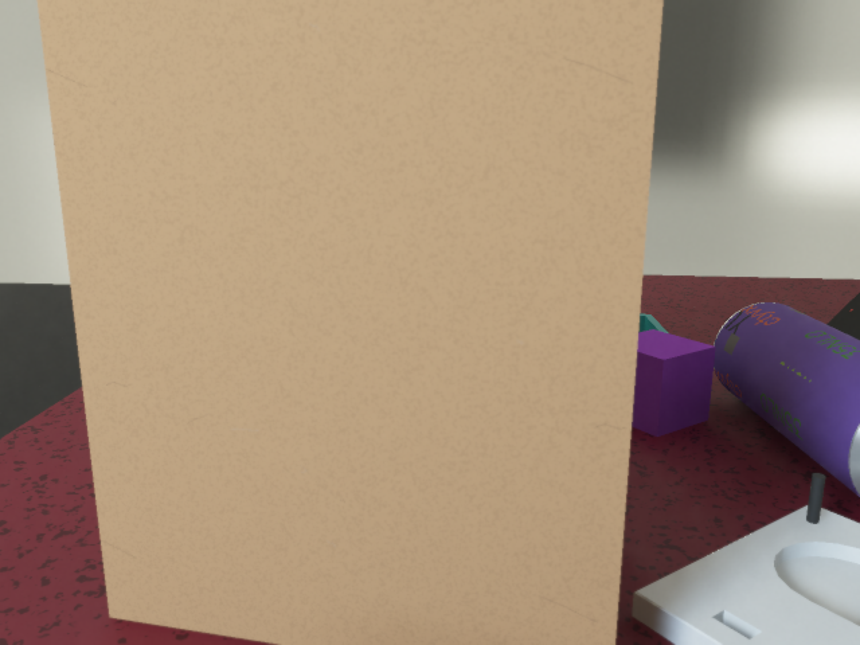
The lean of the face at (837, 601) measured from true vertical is 90 degrees.
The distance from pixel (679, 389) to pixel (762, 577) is 5.4 inches.
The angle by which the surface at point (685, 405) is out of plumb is 0 degrees.
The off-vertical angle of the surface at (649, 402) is 0 degrees.
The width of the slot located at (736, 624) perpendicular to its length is 0.2 inches.
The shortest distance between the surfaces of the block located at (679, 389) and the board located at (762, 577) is 3.4 inches.
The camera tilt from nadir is 75 degrees.
